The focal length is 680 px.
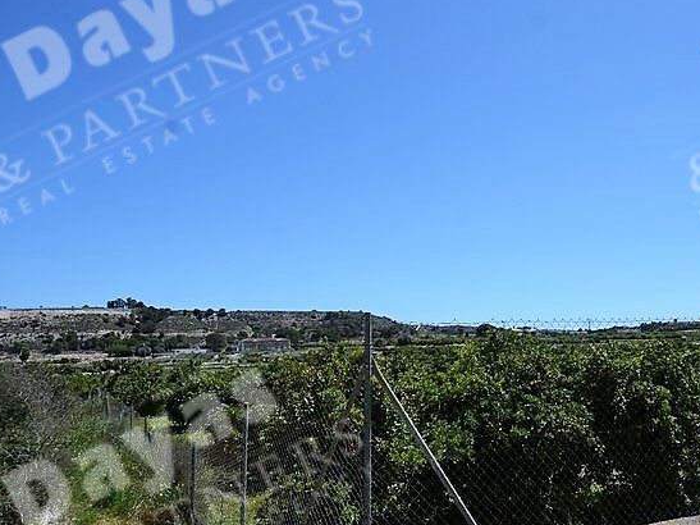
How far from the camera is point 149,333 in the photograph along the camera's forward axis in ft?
168

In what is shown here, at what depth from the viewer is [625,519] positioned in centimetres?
736

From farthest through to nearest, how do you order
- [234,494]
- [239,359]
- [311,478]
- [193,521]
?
[239,359] > [234,494] > [193,521] > [311,478]

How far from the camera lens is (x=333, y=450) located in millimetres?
6319

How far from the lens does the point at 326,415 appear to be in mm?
8029

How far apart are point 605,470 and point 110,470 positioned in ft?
25.6

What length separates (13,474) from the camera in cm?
798

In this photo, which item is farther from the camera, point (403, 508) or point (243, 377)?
point (243, 377)

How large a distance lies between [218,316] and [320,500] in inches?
1505

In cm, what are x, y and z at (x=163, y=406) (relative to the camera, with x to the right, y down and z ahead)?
(-772, 618, 3098)

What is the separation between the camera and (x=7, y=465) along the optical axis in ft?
26.1

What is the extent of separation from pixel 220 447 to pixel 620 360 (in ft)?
21.6

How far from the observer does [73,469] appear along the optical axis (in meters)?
9.92

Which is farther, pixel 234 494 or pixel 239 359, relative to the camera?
pixel 239 359

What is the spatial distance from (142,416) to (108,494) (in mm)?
14188

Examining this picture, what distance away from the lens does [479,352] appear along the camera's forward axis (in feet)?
28.2

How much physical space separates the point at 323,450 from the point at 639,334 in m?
3.82

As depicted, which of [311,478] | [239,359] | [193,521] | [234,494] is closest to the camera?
[311,478]

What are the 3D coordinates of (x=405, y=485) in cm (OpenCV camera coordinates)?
(60, 236, 719)

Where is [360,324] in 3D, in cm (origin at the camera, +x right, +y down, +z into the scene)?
(11, 53, 577)

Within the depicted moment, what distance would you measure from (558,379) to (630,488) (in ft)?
4.88

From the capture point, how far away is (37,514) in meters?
8.38

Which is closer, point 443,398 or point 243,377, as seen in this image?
point 443,398
